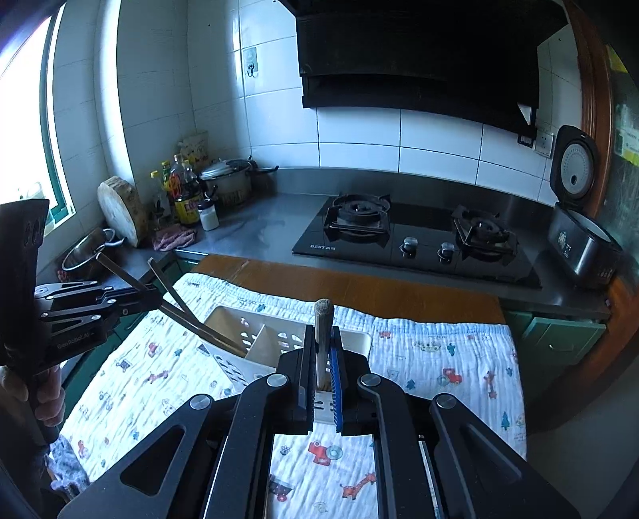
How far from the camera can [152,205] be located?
31.42 inches

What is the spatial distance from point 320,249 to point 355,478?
1.830ft

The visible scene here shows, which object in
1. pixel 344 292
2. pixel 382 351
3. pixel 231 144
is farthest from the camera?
pixel 231 144

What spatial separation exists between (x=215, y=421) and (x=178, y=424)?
0.013 meters

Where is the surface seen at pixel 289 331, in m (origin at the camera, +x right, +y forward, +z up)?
(-0.034, 0.285, -0.070)

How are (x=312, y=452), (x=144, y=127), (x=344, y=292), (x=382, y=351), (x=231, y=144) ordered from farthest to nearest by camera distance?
1. (x=231, y=144)
2. (x=144, y=127)
3. (x=344, y=292)
4. (x=382, y=351)
5. (x=312, y=452)

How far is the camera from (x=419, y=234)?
725 millimetres

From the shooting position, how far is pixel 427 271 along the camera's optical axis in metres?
0.581

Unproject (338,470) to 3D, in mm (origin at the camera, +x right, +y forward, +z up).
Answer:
(25, 238, -253)

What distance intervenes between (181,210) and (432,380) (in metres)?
0.955

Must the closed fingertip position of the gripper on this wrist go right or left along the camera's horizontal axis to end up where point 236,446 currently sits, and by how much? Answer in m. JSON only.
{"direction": "left", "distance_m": 0.021}

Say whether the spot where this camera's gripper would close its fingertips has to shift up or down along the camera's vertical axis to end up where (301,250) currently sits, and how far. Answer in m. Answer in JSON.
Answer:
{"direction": "up", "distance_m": 0.096}

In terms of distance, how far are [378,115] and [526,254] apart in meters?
0.740

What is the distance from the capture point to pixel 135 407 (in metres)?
0.294

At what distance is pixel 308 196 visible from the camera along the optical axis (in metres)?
1.025

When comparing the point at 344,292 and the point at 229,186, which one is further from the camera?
the point at 229,186

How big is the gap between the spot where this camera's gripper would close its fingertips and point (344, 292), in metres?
0.397

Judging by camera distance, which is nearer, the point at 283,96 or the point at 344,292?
the point at 344,292

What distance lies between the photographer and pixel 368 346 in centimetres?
23.8

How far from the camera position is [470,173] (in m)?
0.787

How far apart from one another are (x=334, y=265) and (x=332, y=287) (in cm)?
9.8

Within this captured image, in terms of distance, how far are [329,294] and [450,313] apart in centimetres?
25.9

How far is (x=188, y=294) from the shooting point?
53.7 centimetres

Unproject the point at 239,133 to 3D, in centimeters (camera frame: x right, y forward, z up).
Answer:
(-36.7, 97.2, 64.5)

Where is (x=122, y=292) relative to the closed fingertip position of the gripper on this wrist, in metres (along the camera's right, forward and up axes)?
(-0.162, 0.025, 0.020)

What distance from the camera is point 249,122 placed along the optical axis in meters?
0.930
